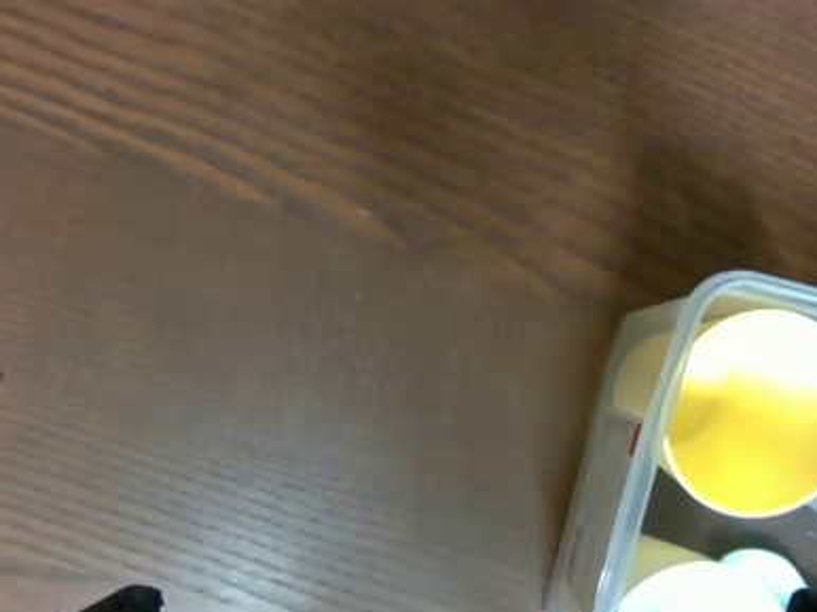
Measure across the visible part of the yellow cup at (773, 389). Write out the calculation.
True size ≈ 7.6 cm
Edge pixels: (738, 515), (794, 315)
Apparent size = √((794 − 738)² + (515 − 315)²) = 208 px
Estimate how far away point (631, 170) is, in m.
0.326
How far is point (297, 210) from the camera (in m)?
0.308
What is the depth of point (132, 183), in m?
0.299
